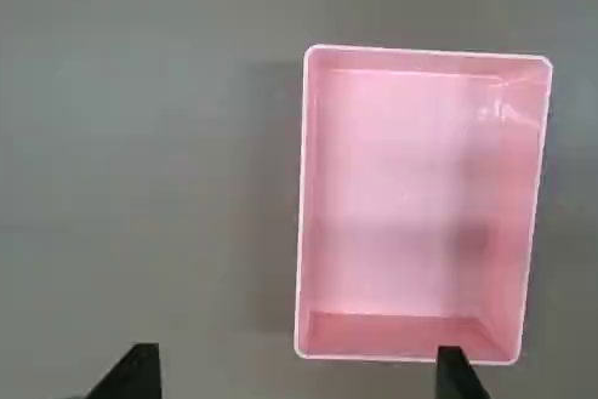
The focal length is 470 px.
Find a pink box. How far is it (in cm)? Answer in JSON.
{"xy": [421, 201], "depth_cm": 57.2}
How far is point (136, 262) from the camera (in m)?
0.583
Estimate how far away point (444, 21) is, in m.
0.537
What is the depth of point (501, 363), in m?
0.508
